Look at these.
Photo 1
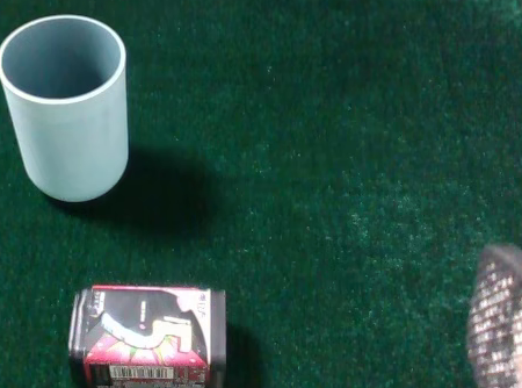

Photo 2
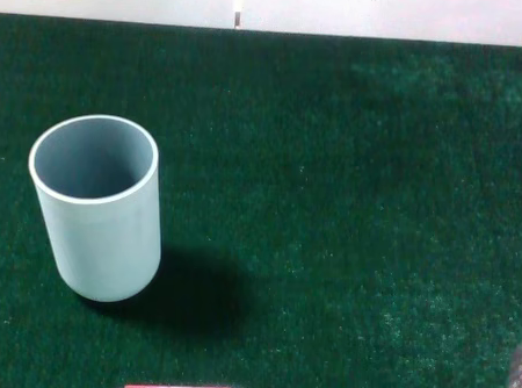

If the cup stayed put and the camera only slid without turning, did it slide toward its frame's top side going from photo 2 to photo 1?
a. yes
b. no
b.

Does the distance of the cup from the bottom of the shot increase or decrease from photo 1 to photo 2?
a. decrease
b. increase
a.

